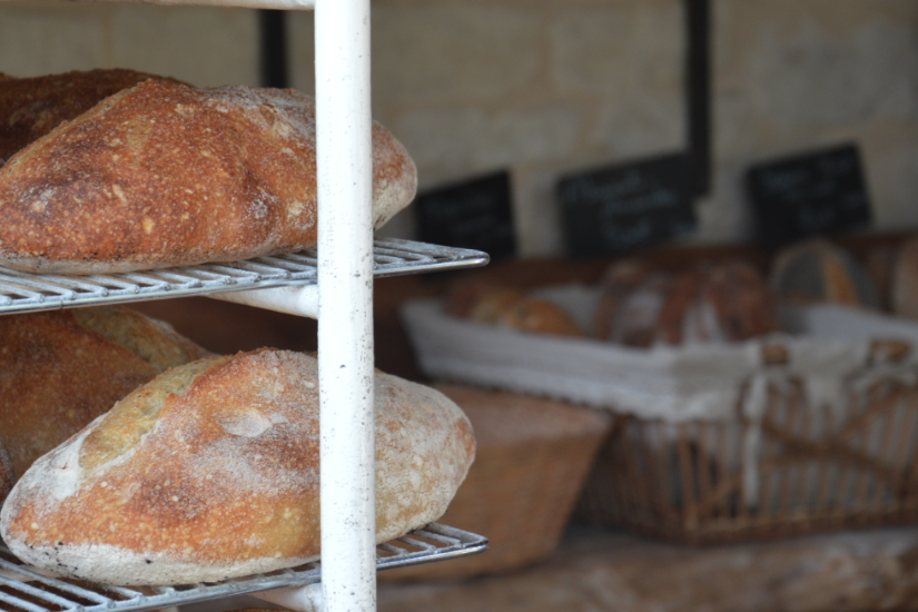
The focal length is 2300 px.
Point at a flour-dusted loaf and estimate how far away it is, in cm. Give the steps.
Pixel: (223, 475)
Edge pixels: (6, 517), (470, 430)
Size in pixels = sqrt((470 - 6)^2 + (517 - 430)^2) = 472 px
Real size: about 28.6 cm
Distance = focal length * real size / size in pixels = 2300 * 28.6 / 472 = 139.4 cm
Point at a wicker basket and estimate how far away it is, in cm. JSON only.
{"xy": [777, 460], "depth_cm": 214.4}
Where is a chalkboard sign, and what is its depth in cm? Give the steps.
Pixel: (625, 206)
Edge pixels: (562, 223), (689, 190)
Size in pixels = sqrt((689 - 562)^2 + (223 - 190)^2) = 131 px
Real size: about 13.9 cm
Distance = focal length * real size / size in pixels = 2300 * 13.9 / 131 = 244.0 cm
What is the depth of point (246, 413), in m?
1.418
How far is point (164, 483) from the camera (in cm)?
138.2
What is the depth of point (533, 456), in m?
2.073
